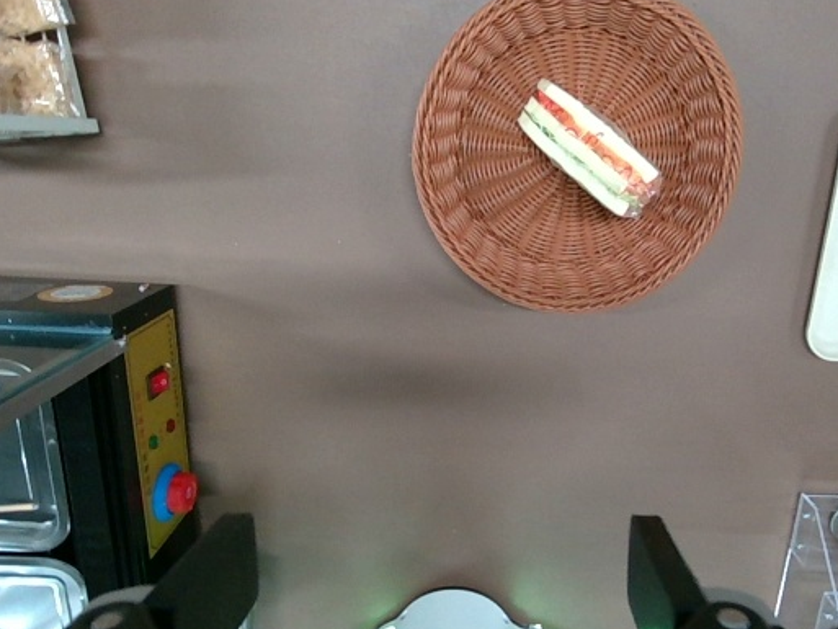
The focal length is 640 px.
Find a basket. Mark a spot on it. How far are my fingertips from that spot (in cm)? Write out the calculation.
Where the fingertips would meet: at (447, 525), depth ~ 16.3 cm
Basket: at (611, 40), depth ~ 57.4 cm
Forward = object depth - fingertip depth = 57.4 - 16.3 = 41.1 cm
Right of the fingertips ~ 11.9 cm
Down from the fingertips ~ -30.9 cm
Straight-line distance = sqrt(forward**2 + right**2 + down**2) = sqrt(41.1**2 + 11.9**2 + (-30.9)**2) = 52.8 cm
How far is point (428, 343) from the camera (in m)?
0.670
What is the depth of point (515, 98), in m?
0.592
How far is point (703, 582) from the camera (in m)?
0.764
